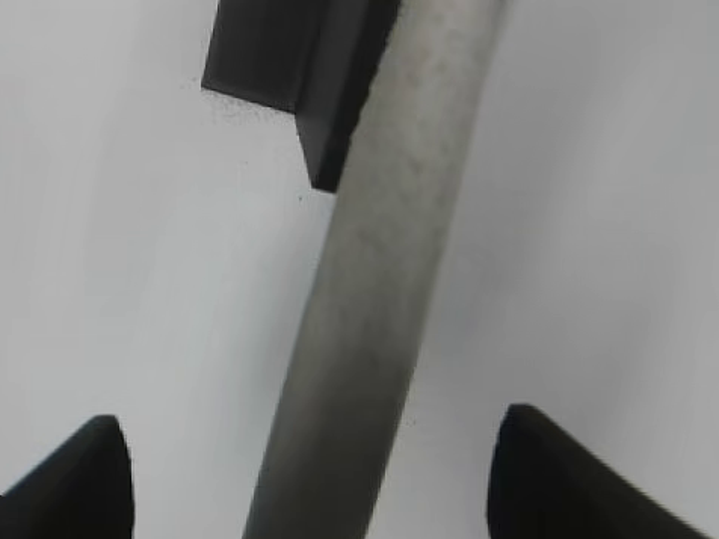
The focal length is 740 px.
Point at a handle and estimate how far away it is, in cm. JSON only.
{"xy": [396, 251], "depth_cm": 10.5}
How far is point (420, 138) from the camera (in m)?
0.102
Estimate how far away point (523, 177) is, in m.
0.250
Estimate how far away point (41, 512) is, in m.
0.087
